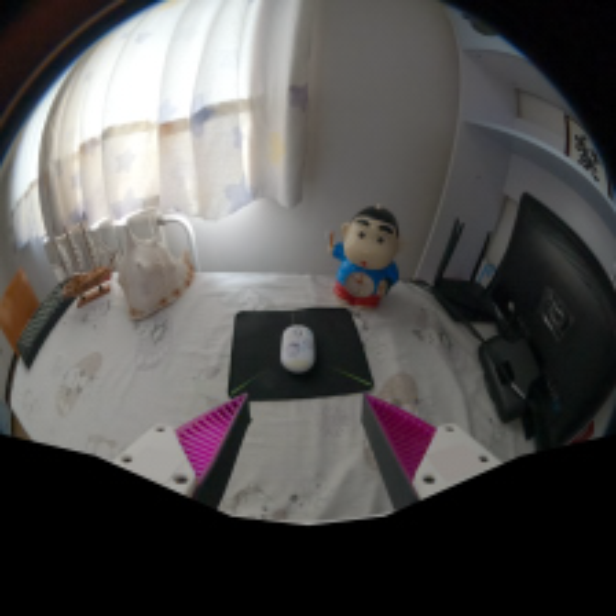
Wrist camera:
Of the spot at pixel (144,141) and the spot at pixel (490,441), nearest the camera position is the spot at pixel (490,441).
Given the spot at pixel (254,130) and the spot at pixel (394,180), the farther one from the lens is the spot at pixel (394,180).
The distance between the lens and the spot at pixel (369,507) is 0.245 m.
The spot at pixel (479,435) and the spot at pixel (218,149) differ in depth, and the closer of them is the spot at pixel (479,435).
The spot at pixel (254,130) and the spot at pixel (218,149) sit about 0.142 m from each other.
